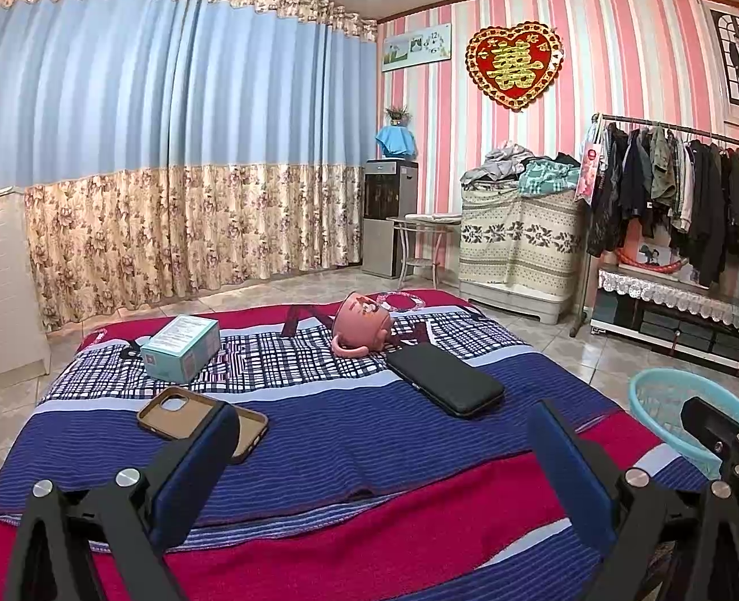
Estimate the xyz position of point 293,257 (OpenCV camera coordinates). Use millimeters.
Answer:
(-650, -364, 2944)

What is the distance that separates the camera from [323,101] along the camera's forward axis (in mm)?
2691

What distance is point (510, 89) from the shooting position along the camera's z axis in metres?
2.23

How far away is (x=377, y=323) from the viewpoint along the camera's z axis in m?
0.50

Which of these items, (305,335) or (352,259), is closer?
(305,335)

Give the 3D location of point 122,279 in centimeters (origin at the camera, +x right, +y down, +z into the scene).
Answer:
(-166.4, -14.7, 194.9)

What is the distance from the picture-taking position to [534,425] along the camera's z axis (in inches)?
3.89

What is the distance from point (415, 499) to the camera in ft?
0.81

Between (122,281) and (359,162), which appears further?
(359,162)

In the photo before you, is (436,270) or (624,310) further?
(436,270)

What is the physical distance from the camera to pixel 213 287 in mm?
2494

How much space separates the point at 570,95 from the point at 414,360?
2.55m

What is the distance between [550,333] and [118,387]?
2.08 m

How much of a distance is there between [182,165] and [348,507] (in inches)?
97.17

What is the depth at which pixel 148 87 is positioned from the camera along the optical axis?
66.86 inches

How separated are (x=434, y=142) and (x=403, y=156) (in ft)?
1.00

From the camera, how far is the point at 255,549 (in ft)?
0.65

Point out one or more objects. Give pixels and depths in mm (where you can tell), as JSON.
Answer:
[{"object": "clothes rack", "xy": [713, 194]}, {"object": "brown phone case", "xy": [174, 420], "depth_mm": 333}, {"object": "small table", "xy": [429, 225], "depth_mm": 2757}, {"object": "pink mug", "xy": [362, 323], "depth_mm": 495}, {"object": "covered cabinet", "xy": [519, 245], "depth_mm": 2052}, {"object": "teal box", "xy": [182, 348], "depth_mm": 405}]
